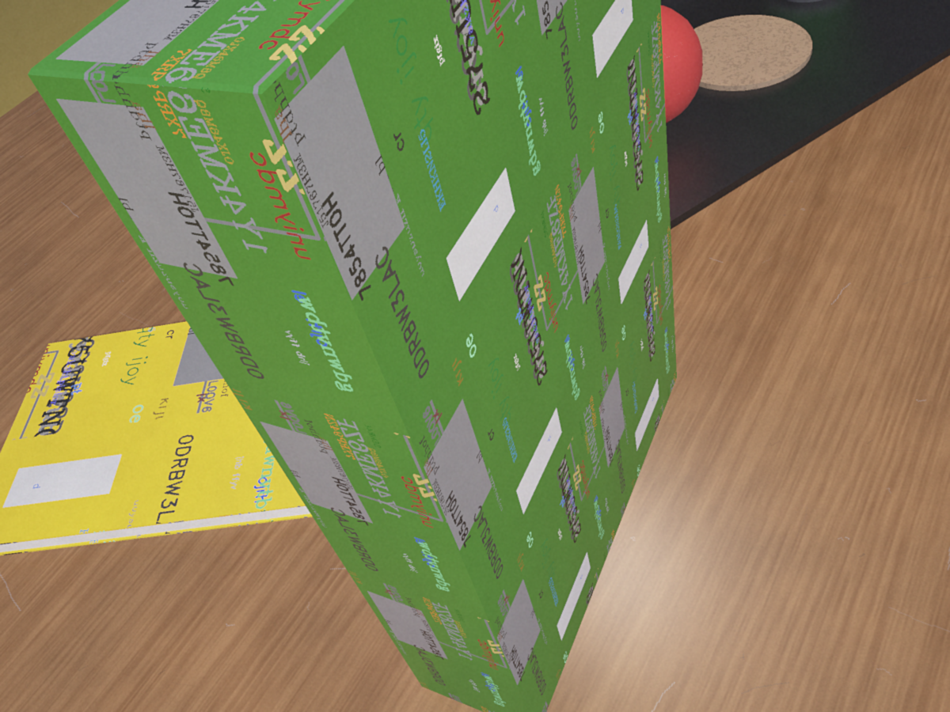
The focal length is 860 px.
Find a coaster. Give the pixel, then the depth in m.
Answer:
[751,51], 0.619 m

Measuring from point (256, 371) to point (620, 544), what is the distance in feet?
0.775

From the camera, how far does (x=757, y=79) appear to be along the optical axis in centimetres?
59.4

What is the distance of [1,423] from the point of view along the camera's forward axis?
1.740 feet

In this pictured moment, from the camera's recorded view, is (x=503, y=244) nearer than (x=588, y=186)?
Yes

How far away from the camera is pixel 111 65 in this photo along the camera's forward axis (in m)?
0.148

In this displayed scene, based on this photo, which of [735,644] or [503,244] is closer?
[503,244]

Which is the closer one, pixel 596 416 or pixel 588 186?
pixel 588 186

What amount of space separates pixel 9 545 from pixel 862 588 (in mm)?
421

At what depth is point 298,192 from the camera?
0.479ft

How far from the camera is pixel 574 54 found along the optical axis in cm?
23.9

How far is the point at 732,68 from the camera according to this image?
0.609 meters

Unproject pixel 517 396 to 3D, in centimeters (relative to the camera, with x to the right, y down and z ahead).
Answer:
(1.2, 1.2, 25.1)

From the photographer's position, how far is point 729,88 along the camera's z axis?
1.960ft

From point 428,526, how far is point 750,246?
1.118 ft

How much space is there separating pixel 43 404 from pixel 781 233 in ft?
1.486

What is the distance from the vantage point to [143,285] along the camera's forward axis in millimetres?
596

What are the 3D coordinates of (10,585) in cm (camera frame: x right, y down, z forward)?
(-24.2, 11.9, 44.6)
